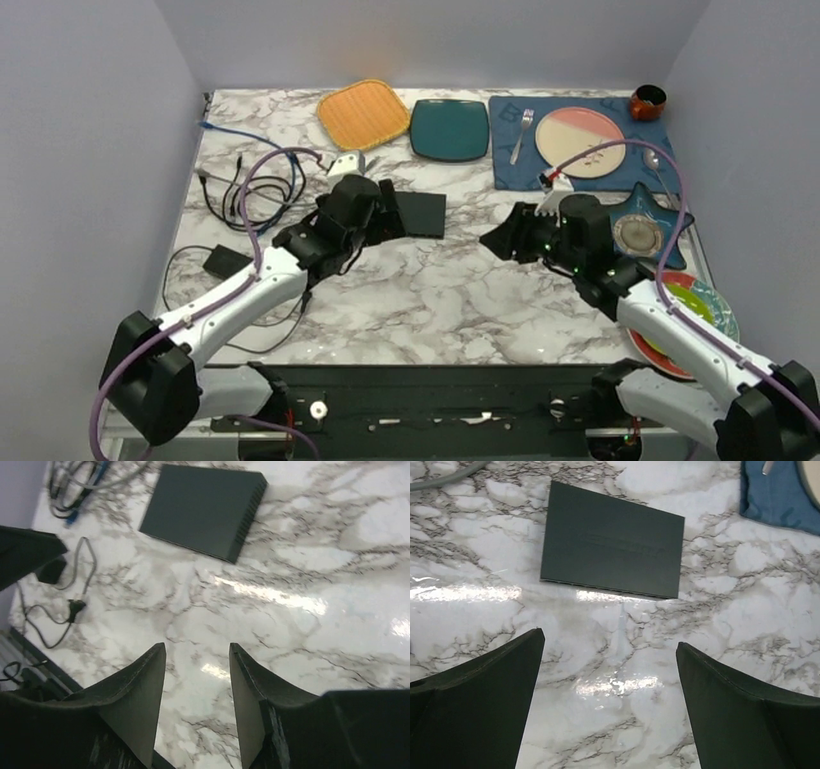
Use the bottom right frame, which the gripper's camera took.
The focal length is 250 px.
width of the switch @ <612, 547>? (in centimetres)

9.9 cm

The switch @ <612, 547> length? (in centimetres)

15.7 cm

